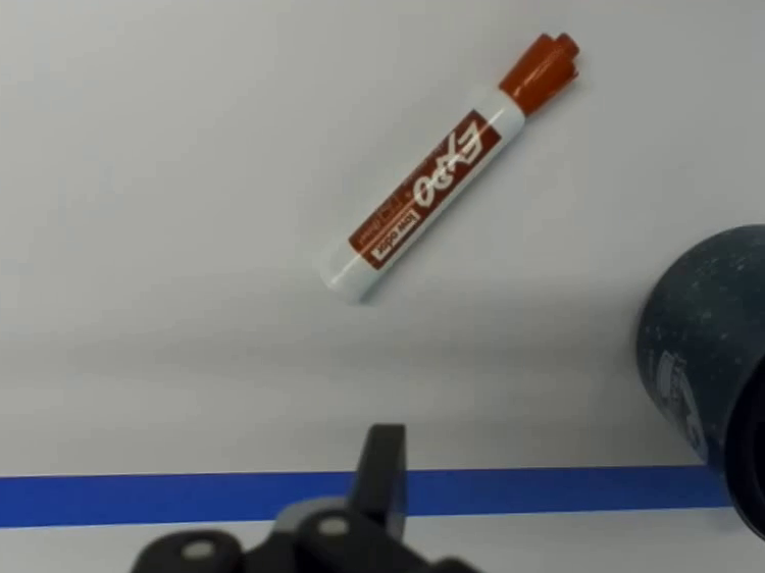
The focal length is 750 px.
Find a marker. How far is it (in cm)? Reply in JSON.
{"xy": [360, 256], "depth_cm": 26.8}
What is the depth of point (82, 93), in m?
0.25
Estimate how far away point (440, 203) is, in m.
0.27
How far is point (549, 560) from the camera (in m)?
0.35
